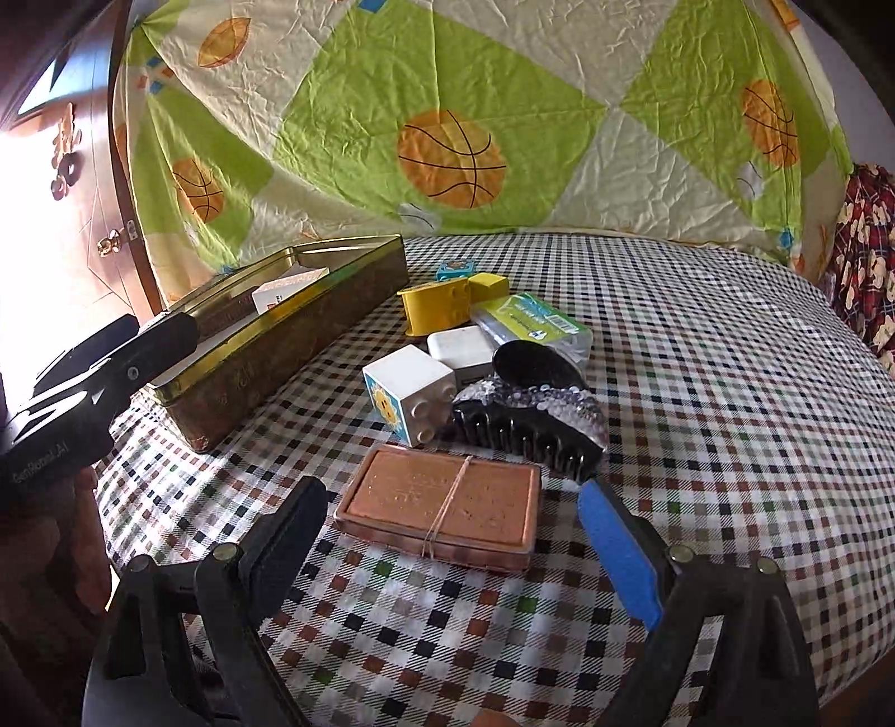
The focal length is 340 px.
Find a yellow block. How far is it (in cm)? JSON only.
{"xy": [433, 306], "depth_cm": 22.7}
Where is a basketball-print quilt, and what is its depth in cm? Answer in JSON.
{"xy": [268, 124], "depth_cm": 39.4}
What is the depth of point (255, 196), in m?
0.494
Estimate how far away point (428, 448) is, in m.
0.168
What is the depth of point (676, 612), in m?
0.045
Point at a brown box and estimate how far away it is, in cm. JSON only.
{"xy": [399, 488], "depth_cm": 12.7}
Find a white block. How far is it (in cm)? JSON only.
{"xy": [411, 387], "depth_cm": 15.6}
